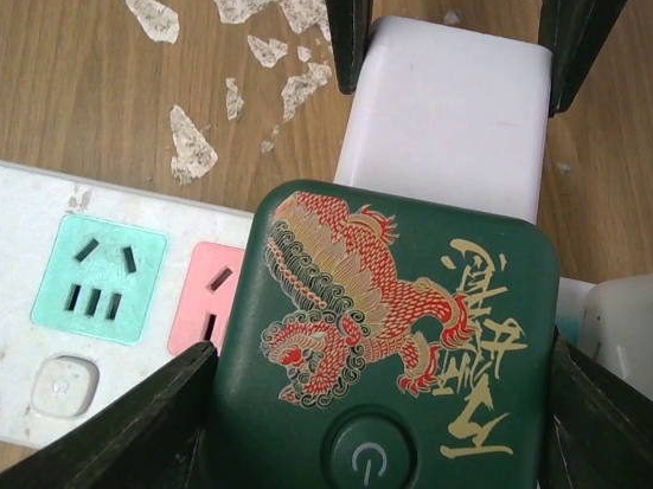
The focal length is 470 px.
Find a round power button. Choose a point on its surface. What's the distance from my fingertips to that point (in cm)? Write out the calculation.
Where the fingertips would meet: pixel (375, 366), depth ≈ 9.6 cm
Round power button: pixel (369, 456), depth ≈ 7.1 cm
Ahead = object depth − fingertip depth = 7.1 − 9.6 = -2.5 cm
Right of the fingertips ≈ -0.1 cm
Down from the fingertips ≈ 0.6 cm
Straight-line distance = √(ahead² + right² + down²) = √((-2.5)² + (-0.1)² + 0.6²) = 2.6 cm
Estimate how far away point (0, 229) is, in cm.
14.2
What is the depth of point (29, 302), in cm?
13.6
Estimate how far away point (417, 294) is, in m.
0.08
